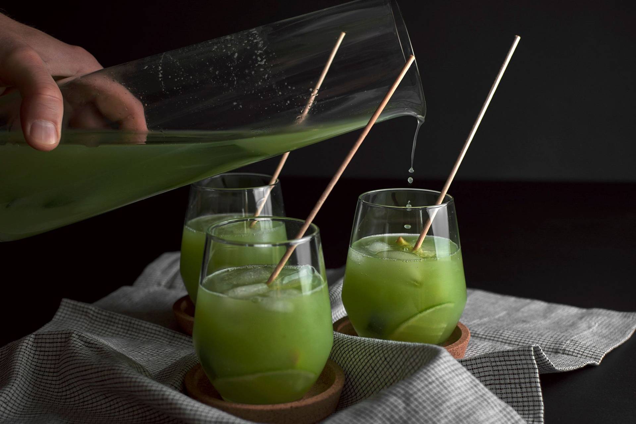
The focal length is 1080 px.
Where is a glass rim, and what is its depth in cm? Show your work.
Position in the image: (282, 243)
Opposite edges: (205, 231), (318, 233)
Apparent size = √((318 - 205)² + (233 - 231)²) = 113 px
Physical size ≈ 6.3 cm
Distance from the camera = focal length × physical size / apparent size = 1080 × 6.3 / 113 = 60.2 cm
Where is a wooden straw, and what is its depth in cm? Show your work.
Position in the image: (342, 169)
Opposite edges: (269, 283), (414, 56)
Apparent size = √((414 - 269)² + (283 - 56)²) = 269 px
Physical size ≈ 15.5 cm
Distance from the camera = focal length × physical size / apparent size = 1080 × 15.5 / 269 = 62.2 cm
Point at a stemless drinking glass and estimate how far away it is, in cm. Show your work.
Position in the image: (262, 313)
Opposite edges: (261, 218), (264, 402)
Apparent size = √((264 - 261)² + (402 - 218)²) = 184 px
Physical size ≈ 10.2 cm
Distance from the camera = focal length × physical size / apparent size = 1080 × 10.2 / 184 = 59.9 cm
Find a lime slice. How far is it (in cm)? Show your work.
Position in the image: (266, 387)
Opposite edges: (217, 390), (315, 382)
Apparent size = √((315 - 217)² + (390 - 382)²) = 98 px
Physical size ≈ 5.5 cm
Distance from the camera = focal length × physical size / apparent size = 1080 × 5.5 / 98 = 60.6 cm
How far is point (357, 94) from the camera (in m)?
0.68
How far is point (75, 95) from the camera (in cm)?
68.9
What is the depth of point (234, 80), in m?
0.67
